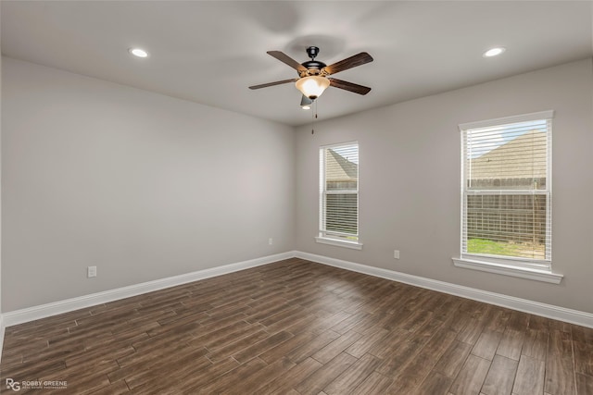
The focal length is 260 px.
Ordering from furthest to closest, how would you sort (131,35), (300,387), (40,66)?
(40,66) → (131,35) → (300,387)

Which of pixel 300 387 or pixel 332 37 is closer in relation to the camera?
pixel 300 387

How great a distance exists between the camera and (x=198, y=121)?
13.5 feet

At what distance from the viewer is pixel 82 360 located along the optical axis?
2.13 meters

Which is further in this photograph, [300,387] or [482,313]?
[482,313]

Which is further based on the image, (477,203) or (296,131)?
(296,131)

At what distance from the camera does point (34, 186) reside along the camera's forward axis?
2832 mm

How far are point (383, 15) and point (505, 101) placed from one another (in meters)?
2.15

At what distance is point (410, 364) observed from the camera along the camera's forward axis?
83.0 inches

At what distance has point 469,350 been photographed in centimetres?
229

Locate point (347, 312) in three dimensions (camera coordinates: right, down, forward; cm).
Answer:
(59, 131, 300)

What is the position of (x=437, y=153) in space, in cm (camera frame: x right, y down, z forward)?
(199, -63, 371)

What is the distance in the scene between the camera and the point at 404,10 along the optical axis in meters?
2.00

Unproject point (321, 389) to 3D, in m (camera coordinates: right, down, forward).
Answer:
(0.17, 1.34, 1.82)

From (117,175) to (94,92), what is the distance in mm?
1024

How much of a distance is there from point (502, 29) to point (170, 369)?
3865mm

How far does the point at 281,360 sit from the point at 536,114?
3.71 m

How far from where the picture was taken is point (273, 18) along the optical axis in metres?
2.09

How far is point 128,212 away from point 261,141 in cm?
252

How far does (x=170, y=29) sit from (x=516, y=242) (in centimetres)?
430

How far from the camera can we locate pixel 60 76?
9.74 ft

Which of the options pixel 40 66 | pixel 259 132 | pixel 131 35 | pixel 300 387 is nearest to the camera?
pixel 300 387

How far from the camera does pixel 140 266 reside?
3555mm
